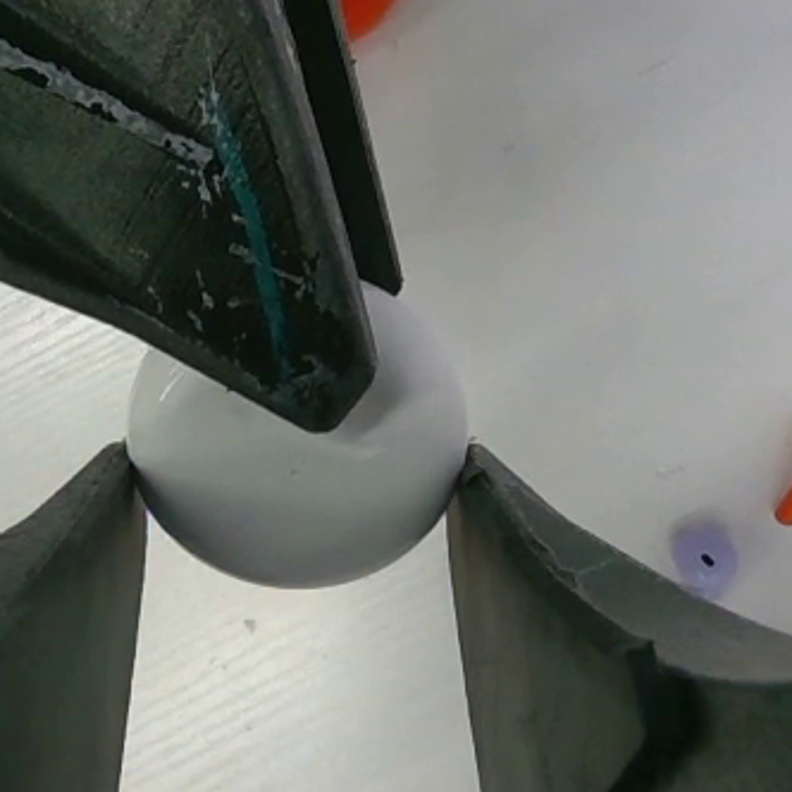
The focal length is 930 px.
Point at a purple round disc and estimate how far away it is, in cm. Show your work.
Location: (702, 545)
Edge pixels: (676, 567), (736, 552)
Size in pixels = sqrt((736 - 676)^2 + (567 - 552)^2) = 62 px
True size ≈ 1.6 cm
Distance = focal length * true size / size in pixels = 930 * 1.6 / 62 = 24.0 cm
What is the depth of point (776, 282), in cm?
24.8
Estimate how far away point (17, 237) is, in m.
0.107
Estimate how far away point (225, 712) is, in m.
0.271
